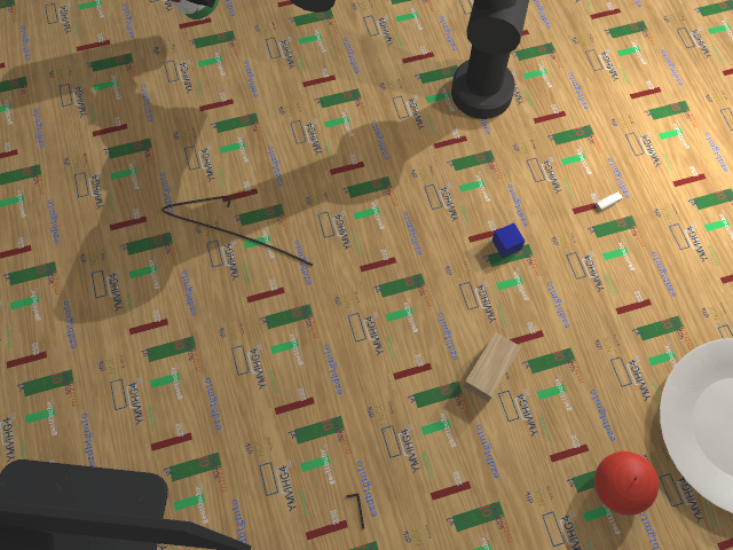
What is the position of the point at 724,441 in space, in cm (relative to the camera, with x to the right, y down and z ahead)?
(48.8, 22.7, 104.4)

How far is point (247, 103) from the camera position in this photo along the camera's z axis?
1262 millimetres

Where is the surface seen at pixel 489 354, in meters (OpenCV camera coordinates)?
(0.169, 0.109, 1.065)

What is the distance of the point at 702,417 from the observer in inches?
41.60

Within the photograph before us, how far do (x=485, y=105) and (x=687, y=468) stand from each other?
607mm

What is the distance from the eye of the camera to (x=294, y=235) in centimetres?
117.3

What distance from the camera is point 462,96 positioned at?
1.22 meters

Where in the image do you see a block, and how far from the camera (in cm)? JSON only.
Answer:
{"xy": [491, 367], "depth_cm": 105.8}

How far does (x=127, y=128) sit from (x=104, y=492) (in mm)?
557

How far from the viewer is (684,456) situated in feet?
3.36

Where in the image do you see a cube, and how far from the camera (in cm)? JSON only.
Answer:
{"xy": [507, 240], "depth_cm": 113.0}

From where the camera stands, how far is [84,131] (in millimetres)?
1245

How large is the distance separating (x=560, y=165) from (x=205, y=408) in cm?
64.7

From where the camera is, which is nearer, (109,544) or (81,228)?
(109,544)

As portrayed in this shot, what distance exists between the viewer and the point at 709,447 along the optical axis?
1041 millimetres

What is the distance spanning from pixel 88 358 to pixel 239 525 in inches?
12.48

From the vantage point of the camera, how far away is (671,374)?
106.0cm
